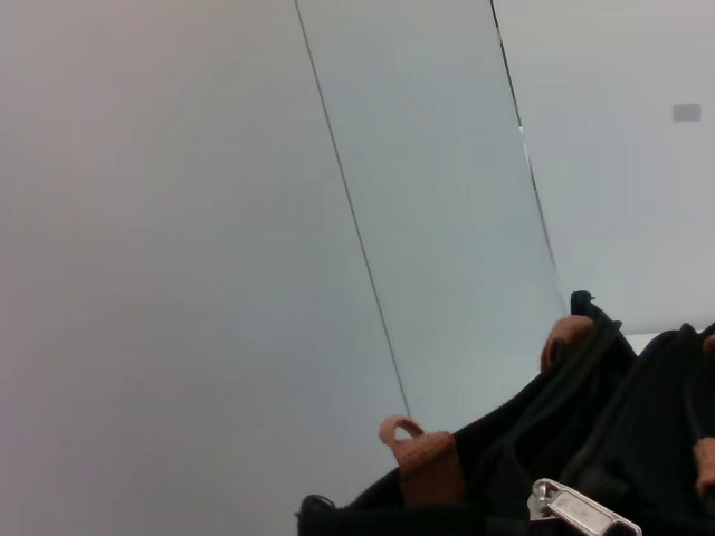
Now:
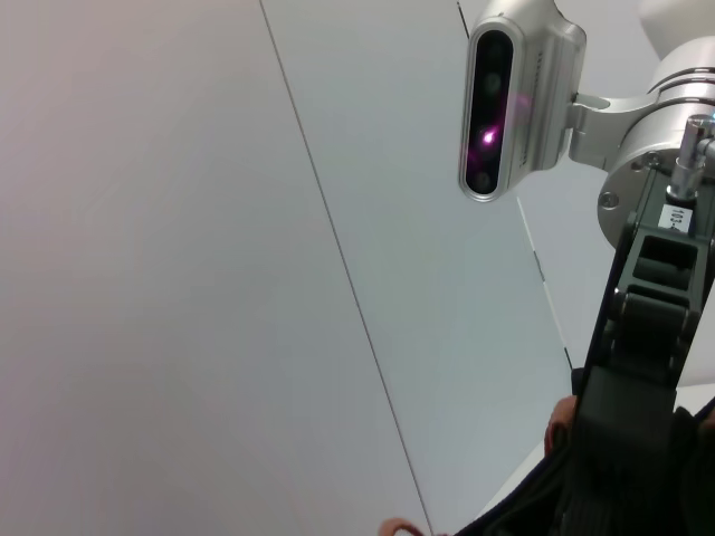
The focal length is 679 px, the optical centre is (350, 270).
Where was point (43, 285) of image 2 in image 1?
[48, 180]
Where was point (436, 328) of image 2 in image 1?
[437, 256]
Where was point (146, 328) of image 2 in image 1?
[152, 232]
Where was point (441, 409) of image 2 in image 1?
[439, 334]
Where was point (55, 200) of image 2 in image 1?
[61, 93]
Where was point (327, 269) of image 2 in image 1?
[333, 188]
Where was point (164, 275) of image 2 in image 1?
[170, 180]
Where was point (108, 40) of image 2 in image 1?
out of view
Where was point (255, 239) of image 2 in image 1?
[262, 151]
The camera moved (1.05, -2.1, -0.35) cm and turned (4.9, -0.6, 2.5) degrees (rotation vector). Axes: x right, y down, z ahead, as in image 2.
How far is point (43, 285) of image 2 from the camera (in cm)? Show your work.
Same point in image 1: (48, 180)
Lens distortion: small
Corrected for the turn = (48, 180) rotated by (-4.9, 0.6, -2.5) degrees = (56, 252)
Parallax in y = 252 − 285 = -33 px
Pixels from centre = 252 − 270 = -18 px
Depth = (focal length × move down − pixels from centre × move ahead) / parallax = (679 × (-2.1) − (-18) × (-0.35)) / (-33) = (-1425.9 − 6.3) / (-33) = -1432.2 / (-33) = 43.4 cm
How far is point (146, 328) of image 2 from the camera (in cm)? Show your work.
Same point in image 1: (152, 232)
Lens distortion: small
Corrected for the turn = (152, 232) rotated by (-4.9, 0.6, -2.5) degrees = (160, 299)
Parallax in y = 299 − 328 = -29 px
Pixels from centre = 299 − 270 = 29 px
Depth = (focal length × move down − pixels from centre × move ahead) / parallax = (679 × (-2.1) − 29 × (-0.35)) / (-29) = (-1425.9 − (-10.15)) / (-29) = -1415.75 / (-29) = 48.8 cm
